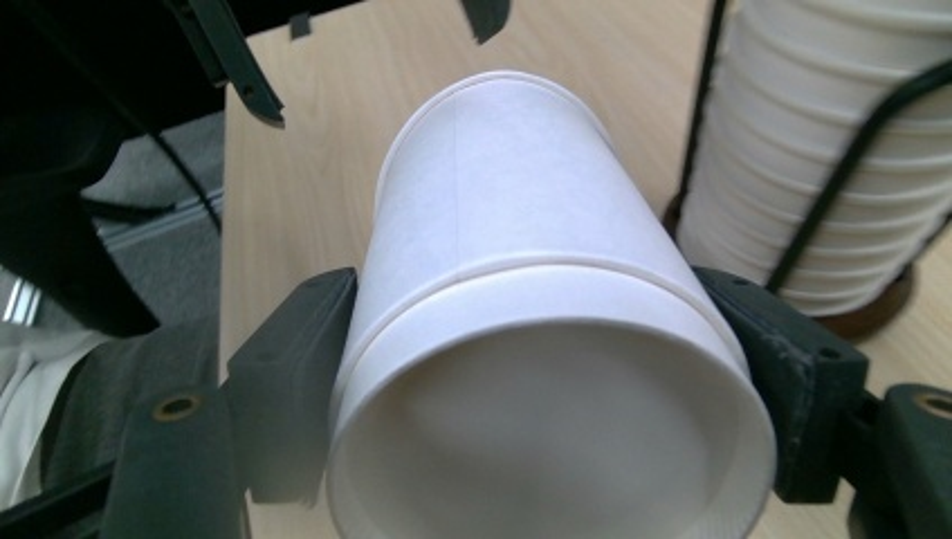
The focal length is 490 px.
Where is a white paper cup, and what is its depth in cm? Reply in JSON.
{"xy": [531, 421], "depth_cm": 7.3}
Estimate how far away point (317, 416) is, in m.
0.071
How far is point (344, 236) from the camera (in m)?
0.292
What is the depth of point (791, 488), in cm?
7.0
